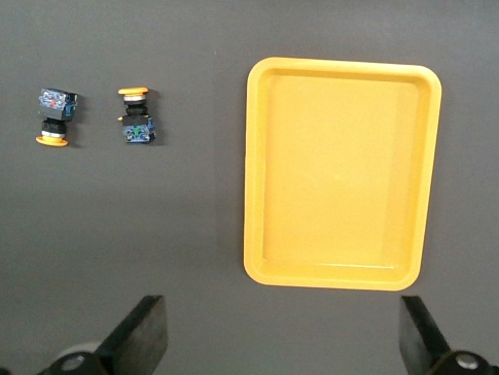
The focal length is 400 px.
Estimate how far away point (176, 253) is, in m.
0.627
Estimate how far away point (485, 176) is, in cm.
59.4
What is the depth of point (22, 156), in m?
0.599
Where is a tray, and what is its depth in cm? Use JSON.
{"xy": [340, 173], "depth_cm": 59.3}
